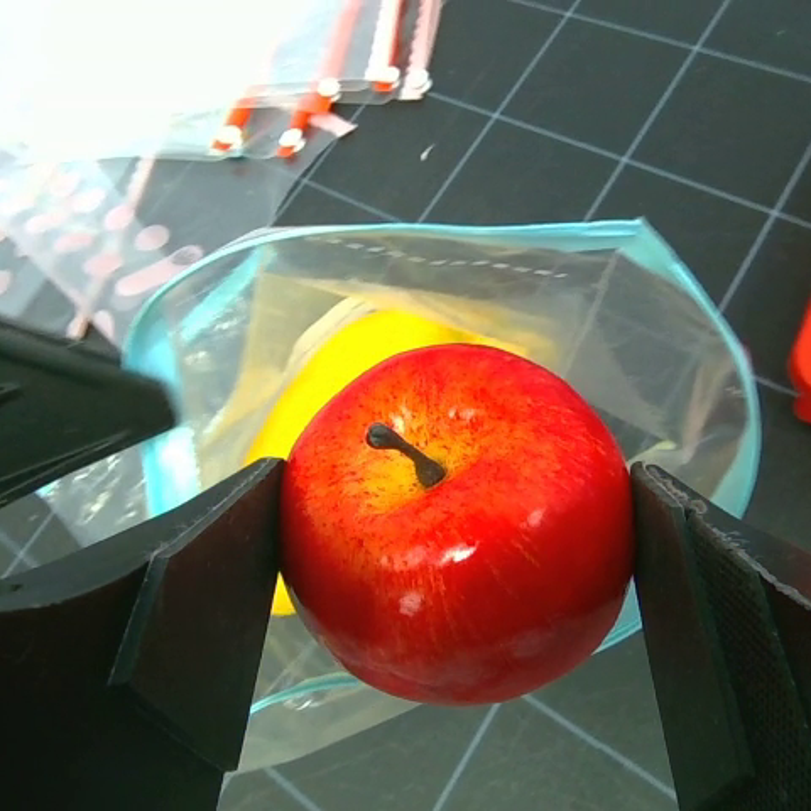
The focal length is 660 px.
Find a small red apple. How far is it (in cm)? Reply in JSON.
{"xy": [457, 490], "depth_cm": 12.1}
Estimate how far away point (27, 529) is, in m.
0.437
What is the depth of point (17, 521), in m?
0.441
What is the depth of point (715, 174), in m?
0.432
